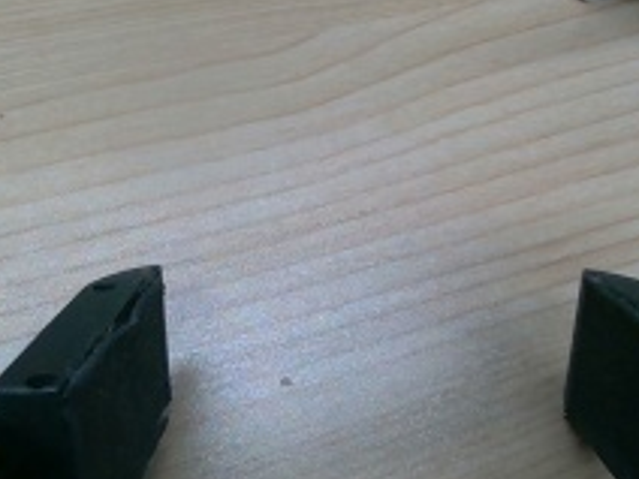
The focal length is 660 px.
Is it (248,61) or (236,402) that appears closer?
(236,402)

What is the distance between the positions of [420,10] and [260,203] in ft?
0.22

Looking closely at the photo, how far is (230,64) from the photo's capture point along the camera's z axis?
0.485 ft

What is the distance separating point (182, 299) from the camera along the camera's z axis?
117mm

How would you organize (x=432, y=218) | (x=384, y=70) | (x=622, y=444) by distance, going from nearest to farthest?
1. (x=622, y=444)
2. (x=432, y=218)
3. (x=384, y=70)

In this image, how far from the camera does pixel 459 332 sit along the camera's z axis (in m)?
0.12

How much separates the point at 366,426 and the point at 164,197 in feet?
0.19

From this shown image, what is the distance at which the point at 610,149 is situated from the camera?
13.7cm

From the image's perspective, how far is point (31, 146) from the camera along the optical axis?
0.440 feet

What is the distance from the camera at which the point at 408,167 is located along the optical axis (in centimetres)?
13.4

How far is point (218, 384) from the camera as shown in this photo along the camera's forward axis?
0.11 meters

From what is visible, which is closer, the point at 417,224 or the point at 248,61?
the point at 417,224

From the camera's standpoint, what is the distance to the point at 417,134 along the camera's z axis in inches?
5.45

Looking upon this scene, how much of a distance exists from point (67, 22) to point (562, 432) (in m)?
0.14

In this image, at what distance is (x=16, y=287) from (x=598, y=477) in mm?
104

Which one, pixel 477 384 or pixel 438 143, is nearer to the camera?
pixel 477 384

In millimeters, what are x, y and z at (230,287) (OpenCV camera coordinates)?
(-16, 9, 118)

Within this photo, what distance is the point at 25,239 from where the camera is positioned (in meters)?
0.12

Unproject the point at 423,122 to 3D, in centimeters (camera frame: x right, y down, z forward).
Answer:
(2.2, -2.5, 14.0)

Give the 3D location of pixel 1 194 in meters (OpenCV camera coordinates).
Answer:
(-0.062, -0.009, 0.128)

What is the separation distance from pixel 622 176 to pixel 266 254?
0.07 m

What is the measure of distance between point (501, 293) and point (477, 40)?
2.58 inches

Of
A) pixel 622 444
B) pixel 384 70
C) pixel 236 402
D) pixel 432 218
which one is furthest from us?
pixel 384 70
